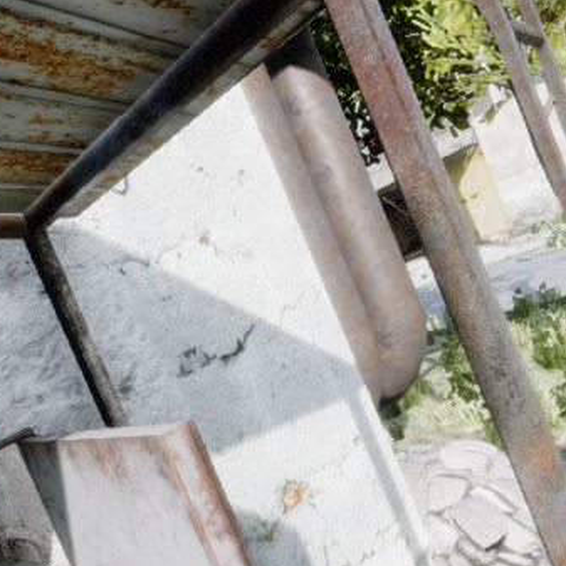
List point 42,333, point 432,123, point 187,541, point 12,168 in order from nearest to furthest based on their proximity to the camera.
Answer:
1. point 187,541
2. point 12,168
3. point 42,333
4. point 432,123

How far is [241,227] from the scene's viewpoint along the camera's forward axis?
2978 millimetres

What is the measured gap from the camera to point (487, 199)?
2466 cm

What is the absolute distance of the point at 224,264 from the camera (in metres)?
2.79

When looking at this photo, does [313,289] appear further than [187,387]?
Yes

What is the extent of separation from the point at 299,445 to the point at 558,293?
8.91 metres

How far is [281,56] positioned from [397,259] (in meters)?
2.13

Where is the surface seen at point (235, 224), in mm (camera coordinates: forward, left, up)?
(2955, 268, 312)

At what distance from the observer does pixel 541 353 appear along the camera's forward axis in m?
7.04

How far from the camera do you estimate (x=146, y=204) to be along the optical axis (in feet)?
8.31

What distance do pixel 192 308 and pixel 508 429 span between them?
1.72m

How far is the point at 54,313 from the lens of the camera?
202 centimetres

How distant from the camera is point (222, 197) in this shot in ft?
9.65

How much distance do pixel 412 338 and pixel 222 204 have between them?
2.81 meters

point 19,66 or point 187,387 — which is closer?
point 19,66

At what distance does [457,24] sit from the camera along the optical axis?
22.6 feet

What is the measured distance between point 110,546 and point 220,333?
4.48 ft

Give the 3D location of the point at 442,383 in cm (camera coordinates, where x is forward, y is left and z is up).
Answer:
(822, -237, -155)

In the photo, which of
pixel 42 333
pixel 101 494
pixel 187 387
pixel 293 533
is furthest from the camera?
pixel 293 533

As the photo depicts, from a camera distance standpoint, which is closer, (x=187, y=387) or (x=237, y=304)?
(x=187, y=387)

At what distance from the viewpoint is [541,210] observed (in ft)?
77.4

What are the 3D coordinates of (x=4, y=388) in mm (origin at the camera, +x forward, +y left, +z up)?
(1793, 980, -374)

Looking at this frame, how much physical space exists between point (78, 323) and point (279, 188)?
1746 mm
